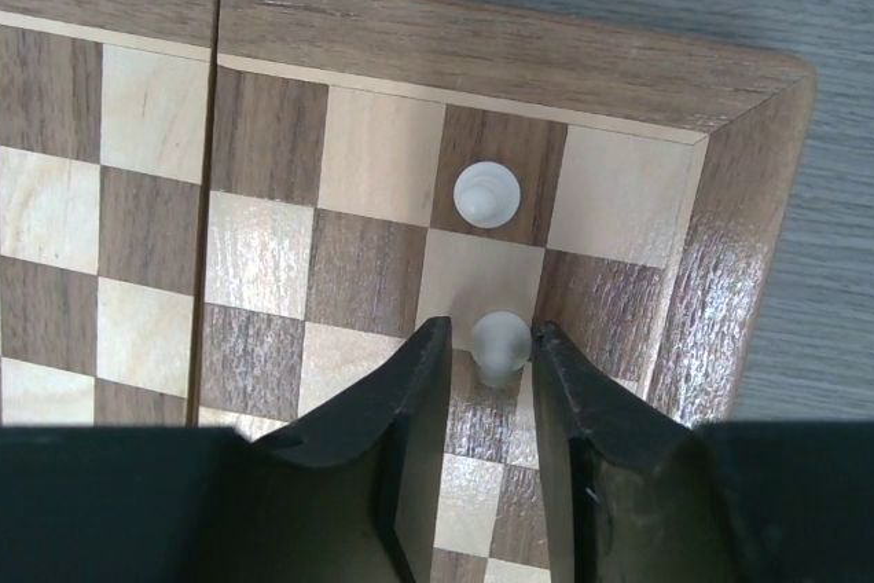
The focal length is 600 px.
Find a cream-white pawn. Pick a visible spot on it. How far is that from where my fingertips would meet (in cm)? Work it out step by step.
Where the fingertips would meet: pixel (487, 332), depth ≈ 14.9 cm
Cream-white pawn: pixel (500, 334), depth ≈ 14.8 cm
Ahead = object depth − fingertip depth = 14.8 − 14.9 = -0.1 cm
Right of the fingertips ≈ 0.3 cm
Down from the fingertips ≈ 0.0 cm
Straight-line distance = √(ahead² + right² + down²) = √((-0.1)² + 0.3² + 0.0²) = 0.3 cm
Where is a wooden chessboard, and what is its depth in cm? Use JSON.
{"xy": [201, 272], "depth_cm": 16.0}
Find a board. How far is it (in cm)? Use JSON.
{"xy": [72, 19], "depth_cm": 14.8}
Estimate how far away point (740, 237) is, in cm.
14.4
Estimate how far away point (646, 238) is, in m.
0.146
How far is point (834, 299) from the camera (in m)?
0.170
